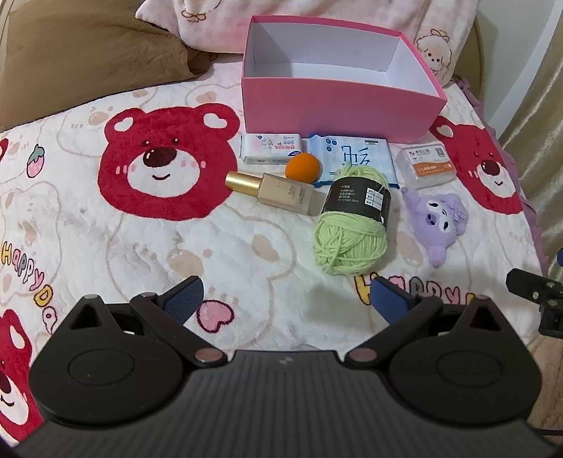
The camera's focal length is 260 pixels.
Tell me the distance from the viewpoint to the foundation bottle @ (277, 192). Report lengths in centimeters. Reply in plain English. Roughly 30.5 cm from the viewpoint.
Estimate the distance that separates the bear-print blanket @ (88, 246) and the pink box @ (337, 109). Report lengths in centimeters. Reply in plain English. Somewhere around 36.9 cm.
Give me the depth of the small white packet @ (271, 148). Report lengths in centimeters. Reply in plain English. Somewhere near 34.3 cm.
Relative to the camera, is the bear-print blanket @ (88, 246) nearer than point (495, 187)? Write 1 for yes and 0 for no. 1
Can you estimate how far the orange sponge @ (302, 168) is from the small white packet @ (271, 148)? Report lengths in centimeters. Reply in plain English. That's roughly 5.9 cm.
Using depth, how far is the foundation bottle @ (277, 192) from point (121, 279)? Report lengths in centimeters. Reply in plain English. About 21.1 cm.
